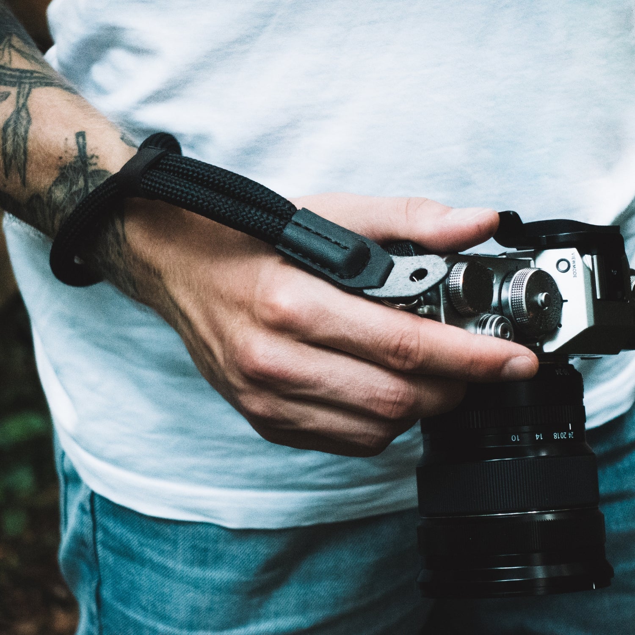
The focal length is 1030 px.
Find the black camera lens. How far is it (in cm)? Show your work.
Pixel: (510, 492)
Edges: (497, 595), (541, 363)
Span in the image = √((541 − 497)² + (595 − 363)²) = 236 px
Physical span ≈ 8.4 cm
Depth = focal length × physical span ÷ span in the image = 1030 × 8.4 ÷ 236 = 36.7 cm
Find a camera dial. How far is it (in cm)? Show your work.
Pixel: (532, 302)
Edges: (519, 271), (546, 334)
Span in the image = √((546 − 519)² + (334 − 271)²) = 69 px
Physical span ≈ 2.3 cm
Depth = focal length × physical span ÷ span in the image = 1030 × 2.3 ÷ 69 = 34.3 cm
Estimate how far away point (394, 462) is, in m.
0.442
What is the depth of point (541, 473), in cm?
36.4
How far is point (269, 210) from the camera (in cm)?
34.0
